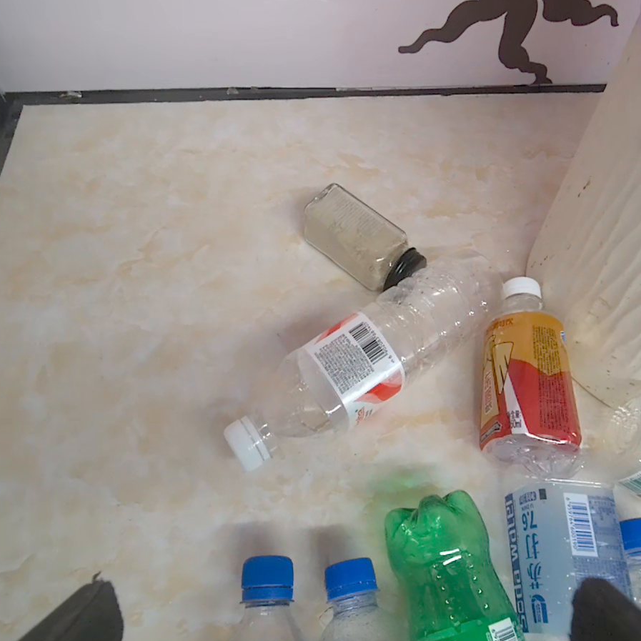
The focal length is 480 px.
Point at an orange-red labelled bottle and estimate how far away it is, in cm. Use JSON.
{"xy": [532, 374], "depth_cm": 31.9}
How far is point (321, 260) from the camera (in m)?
0.424
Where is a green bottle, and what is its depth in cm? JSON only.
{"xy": [461, 618], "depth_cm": 25.1}
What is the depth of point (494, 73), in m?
0.578
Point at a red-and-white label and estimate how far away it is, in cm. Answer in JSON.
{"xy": [358, 366], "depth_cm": 31.1}
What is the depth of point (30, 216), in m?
0.431
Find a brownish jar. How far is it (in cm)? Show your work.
Position in the image: (354, 234)
Opposite edges: (340, 268), (381, 216)
Span in the image = √((381 - 340)² + (268 - 216)²) = 66 px
Physical span ≈ 5.2 cm
Distance = focal length · physical span / span in the image = 480 · 5.2 / 66 = 37.8 cm
